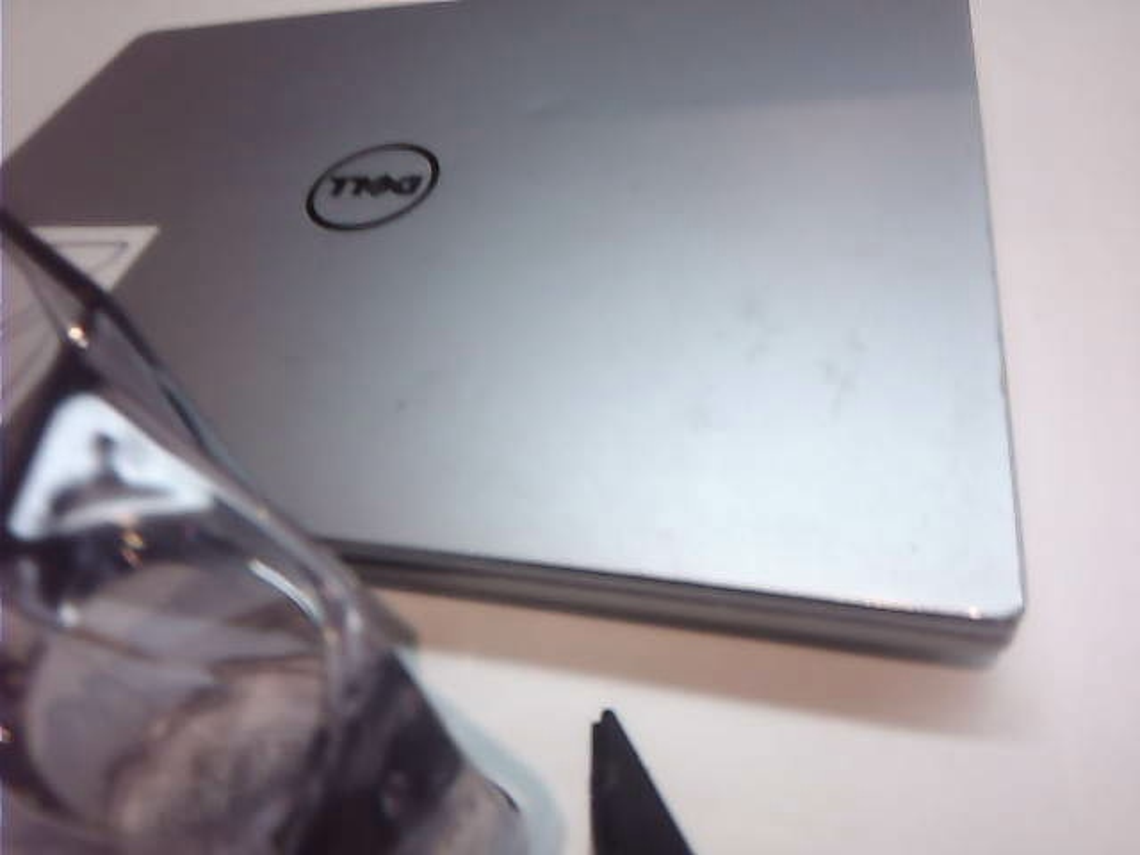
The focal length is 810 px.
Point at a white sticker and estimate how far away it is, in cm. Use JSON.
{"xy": [104, 250], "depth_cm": 24.2}
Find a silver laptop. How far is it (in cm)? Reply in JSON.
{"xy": [583, 303], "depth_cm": 18.8}
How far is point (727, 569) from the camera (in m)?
0.140
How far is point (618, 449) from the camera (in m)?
0.160
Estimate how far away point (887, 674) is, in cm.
14.3
